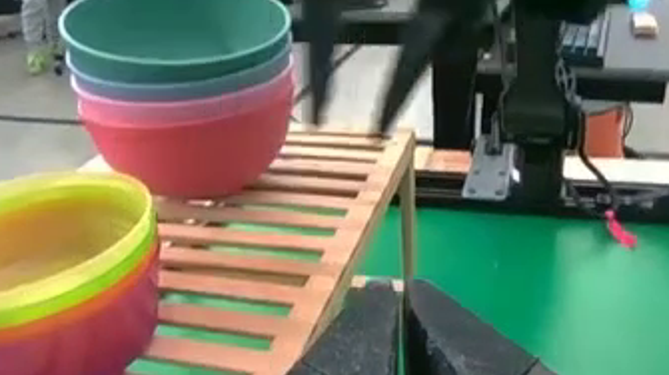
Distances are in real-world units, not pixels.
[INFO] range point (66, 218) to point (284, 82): 163 millimeters
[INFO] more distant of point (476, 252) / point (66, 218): Point (476, 252)
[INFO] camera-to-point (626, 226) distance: 726 millimeters
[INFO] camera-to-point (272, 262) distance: 380 millimeters
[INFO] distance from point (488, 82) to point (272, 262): 813 millimeters
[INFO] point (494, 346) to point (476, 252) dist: 629 millimeters
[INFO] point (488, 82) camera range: 1103 millimeters
